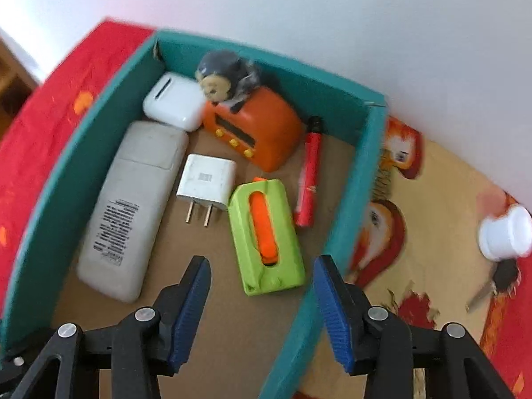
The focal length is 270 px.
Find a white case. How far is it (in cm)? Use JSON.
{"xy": [174, 102], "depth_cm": 19.5}
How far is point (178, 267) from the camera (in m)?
0.18
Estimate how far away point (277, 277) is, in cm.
16.0
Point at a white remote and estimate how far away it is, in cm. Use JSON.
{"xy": [130, 204], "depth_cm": 17.3}
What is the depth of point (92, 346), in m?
0.06
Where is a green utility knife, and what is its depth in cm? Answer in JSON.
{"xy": [265, 235], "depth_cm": 16.9}
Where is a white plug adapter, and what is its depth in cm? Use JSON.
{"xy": [205, 177], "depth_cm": 17.7}
